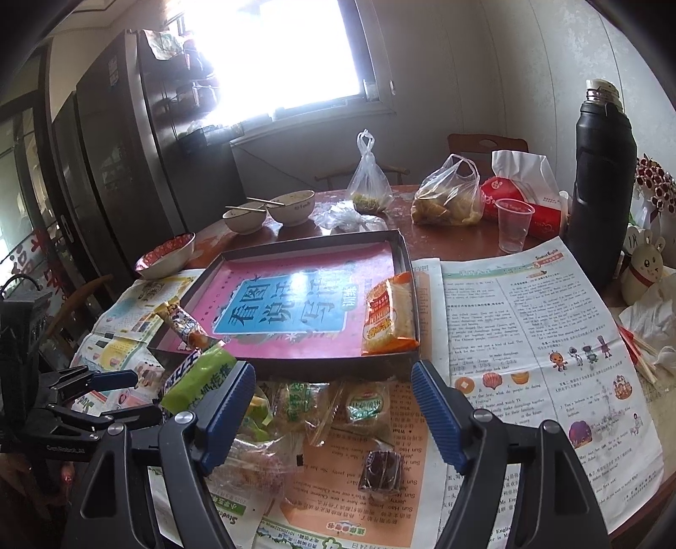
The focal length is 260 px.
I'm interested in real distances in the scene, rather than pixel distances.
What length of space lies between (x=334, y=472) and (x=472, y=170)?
512 mm

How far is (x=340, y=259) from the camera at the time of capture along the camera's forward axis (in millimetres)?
378

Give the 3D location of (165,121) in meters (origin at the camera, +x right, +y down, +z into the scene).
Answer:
(-0.709, -0.727, 0.722)

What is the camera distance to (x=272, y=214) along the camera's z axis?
55.0cm

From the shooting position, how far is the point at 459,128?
104.0 centimetres

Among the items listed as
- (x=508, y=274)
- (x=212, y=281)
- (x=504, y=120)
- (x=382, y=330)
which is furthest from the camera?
(x=504, y=120)

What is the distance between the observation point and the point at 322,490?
150 millimetres

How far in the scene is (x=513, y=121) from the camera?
84.4cm

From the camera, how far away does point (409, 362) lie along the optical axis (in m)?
0.196

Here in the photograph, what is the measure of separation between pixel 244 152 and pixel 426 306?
4.693 ft

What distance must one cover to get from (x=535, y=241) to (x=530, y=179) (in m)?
0.120

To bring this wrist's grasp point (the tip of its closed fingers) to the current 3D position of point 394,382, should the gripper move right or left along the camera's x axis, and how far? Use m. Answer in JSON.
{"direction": "right", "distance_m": 0.046}

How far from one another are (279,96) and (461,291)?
1.470 m

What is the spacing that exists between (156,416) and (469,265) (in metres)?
0.403

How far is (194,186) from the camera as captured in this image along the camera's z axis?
0.973 metres

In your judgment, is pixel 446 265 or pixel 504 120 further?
pixel 504 120

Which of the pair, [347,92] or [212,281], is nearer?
[212,281]

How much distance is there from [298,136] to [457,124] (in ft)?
2.823

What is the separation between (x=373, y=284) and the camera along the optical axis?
12.50 inches

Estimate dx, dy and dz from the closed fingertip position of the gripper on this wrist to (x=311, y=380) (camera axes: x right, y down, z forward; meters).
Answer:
(-0.023, 0.039, 0.090)

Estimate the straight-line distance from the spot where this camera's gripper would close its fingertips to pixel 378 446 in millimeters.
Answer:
81

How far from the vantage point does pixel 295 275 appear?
0.369m

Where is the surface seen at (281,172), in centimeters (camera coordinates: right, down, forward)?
(-30.9, -69.8, 132.9)

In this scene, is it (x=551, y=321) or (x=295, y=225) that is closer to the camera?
(x=551, y=321)

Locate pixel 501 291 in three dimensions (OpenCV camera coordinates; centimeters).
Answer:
(20.8, -0.5, 27.9)

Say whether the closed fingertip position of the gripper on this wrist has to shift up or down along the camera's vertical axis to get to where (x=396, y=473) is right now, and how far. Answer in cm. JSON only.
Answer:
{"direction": "down", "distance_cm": 7.7}

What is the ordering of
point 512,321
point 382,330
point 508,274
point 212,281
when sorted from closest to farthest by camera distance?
point 382,330, point 512,321, point 508,274, point 212,281
